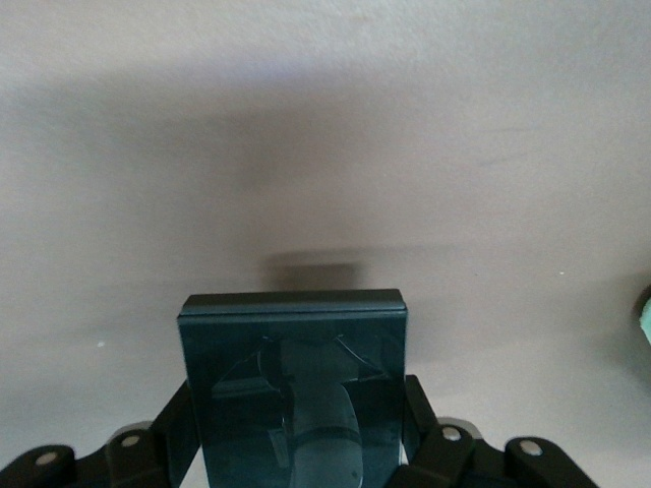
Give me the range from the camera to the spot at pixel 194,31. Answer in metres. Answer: Looks like 0.125 m.
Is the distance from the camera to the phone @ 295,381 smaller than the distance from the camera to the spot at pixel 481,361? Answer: Yes.
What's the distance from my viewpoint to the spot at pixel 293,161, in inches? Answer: Roughly 5.7 in.
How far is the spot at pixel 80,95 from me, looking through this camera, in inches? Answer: Roughly 5.2 in.
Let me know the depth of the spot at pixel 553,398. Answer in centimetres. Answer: About 20.2 cm from the camera.
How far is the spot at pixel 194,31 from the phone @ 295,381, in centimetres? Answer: 11.8 cm
